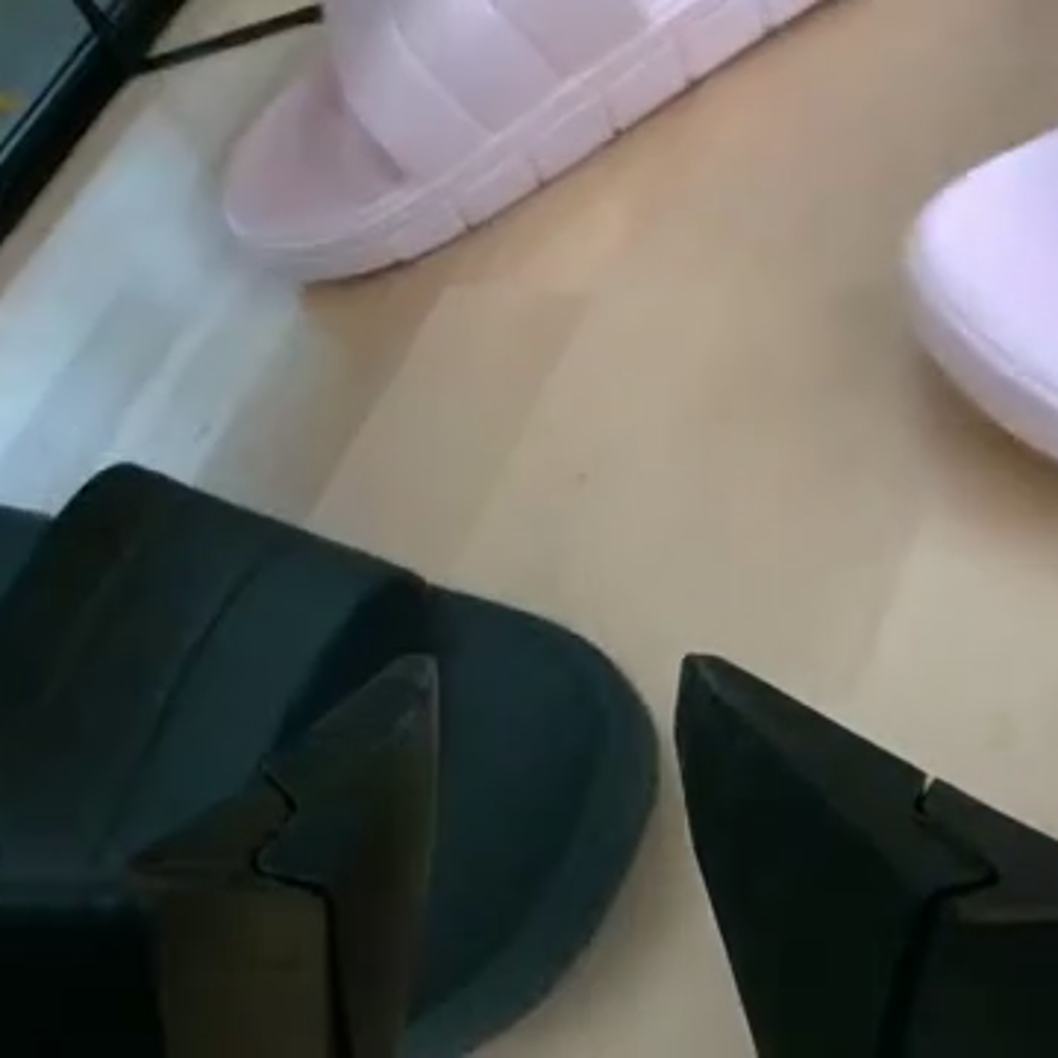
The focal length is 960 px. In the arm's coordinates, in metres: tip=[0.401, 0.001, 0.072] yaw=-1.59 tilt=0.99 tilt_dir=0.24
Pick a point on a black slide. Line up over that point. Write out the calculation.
Black slide: pixel (216, 677)
Where the gripper would land: (644, 832)
Error right in the picture ~ -0.067 m
Error up in the picture ~ 0.028 m
Picture right, in the arm's axes = (cos(yaw), sin(yaw)) = (cos(-1.59), sin(-1.59)) = (-0.019, -1.000)
Picture up, in the arm's axes = (-sin(yaw), cos(yaw)) = (1.000, -0.019)
Move = error right * picture right + error up * picture up = -0.067 * (-0.019, -1.000) + 0.028 * (1.000, -0.019) = (0.029, 0.066) m
Target = tip + move = (0.401, 0.001) + (0.029, 0.066) = (0.430, 0.067) m
Distance to move = sqrt(0.029**2 + 0.066**2) = 0.072 m
Lined up to begin with (within 0.02 m)? 0.072 >= 0.02, so no
